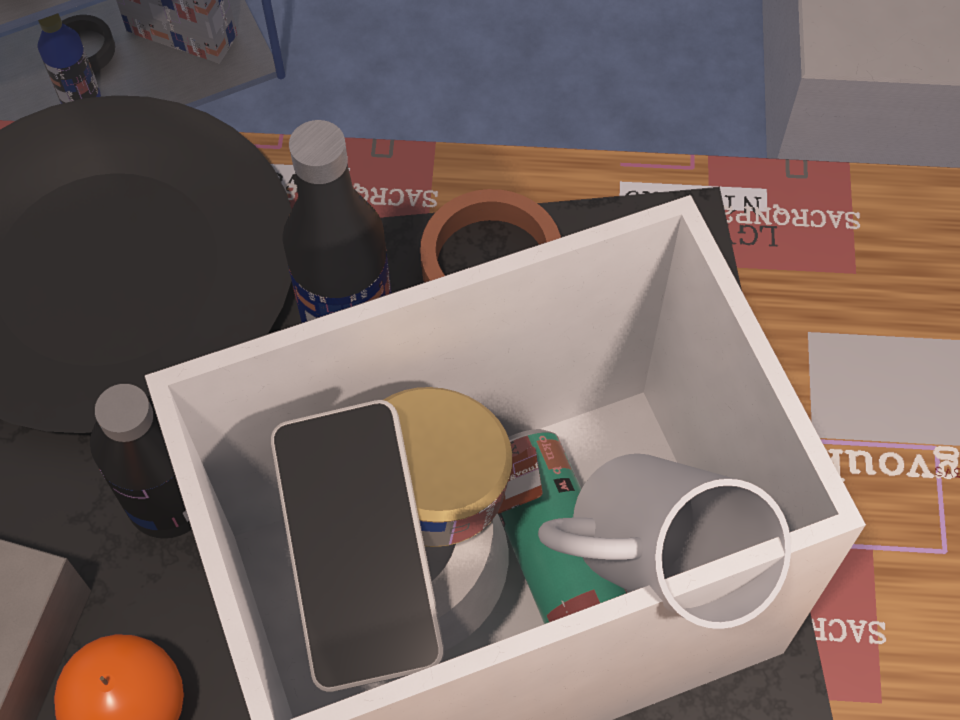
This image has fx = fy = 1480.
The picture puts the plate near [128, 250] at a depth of 1027 mm.
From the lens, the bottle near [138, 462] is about 843 mm away.
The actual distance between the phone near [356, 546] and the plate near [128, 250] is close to 369 mm.
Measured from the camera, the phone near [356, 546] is 754 mm away.
